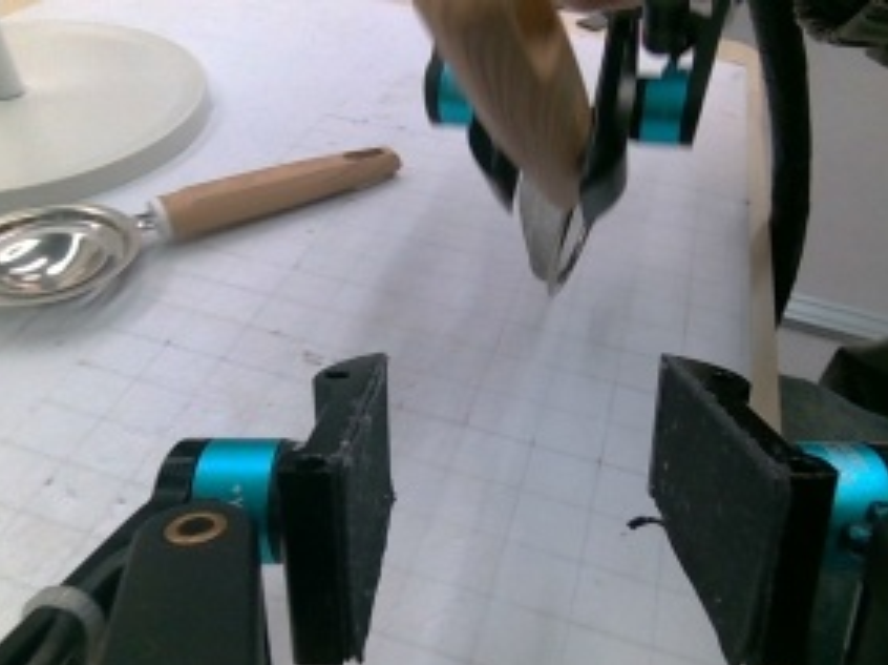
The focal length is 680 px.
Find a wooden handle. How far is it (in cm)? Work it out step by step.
Pixel: (222, 203)
Edge pixels: (166, 219), (390, 154)
Size in the image = √((390 − 166)² + (219 − 154)²) = 233 px
True size ≈ 11.1 cm
Distance from the camera = focal length × true size / size in the image = 680 × 11.1 / 233 = 32.4 cm
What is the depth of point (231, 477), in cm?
7.8
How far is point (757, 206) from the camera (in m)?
0.353
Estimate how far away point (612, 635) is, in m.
0.190
